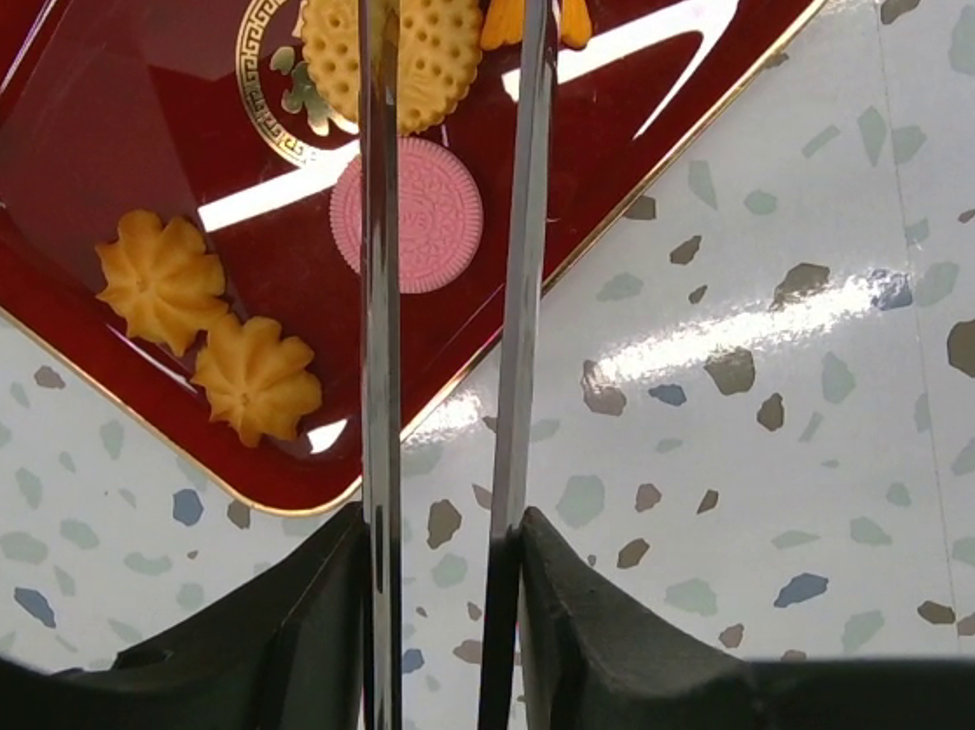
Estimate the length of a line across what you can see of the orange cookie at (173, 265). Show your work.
Actual size ≈ 3.5 cm
Opposite edges: (123, 316), (202, 237)
Apparent size = √((202 − 123)² + (316 − 237)²) = 112 px
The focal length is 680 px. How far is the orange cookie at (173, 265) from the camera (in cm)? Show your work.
Distance from the camera = focal length × actual size / apparent size = 680 × 3.5 / 112 = 21.2 cm
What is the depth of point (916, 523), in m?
0.226
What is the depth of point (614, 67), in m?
0.184
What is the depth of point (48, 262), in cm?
22.0
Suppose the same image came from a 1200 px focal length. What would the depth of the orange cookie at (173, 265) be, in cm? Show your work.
Distance from the camera = focal length × actual size / apparent size = 1200 × 3.5 / 112 = 37.5 cm
